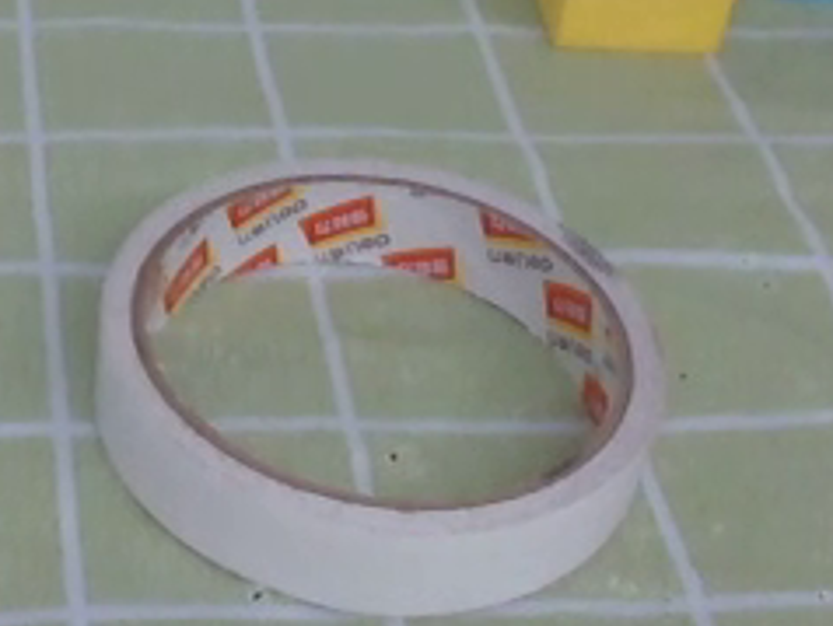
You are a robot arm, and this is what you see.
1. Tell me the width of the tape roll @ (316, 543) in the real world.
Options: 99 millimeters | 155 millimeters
99 millimeters
